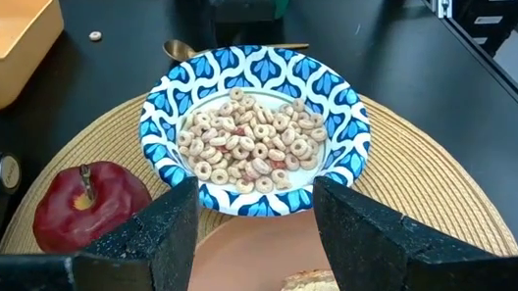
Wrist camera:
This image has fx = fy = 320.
1. To drag the woven board at pixel x=415, y=178 toward the middle of the image, which side of it do you hold, right or left?
left
2. Dragging the woven board at pixel x=415, y=178 to the right in the image: away from the centre or toward the centre?
away from the centre
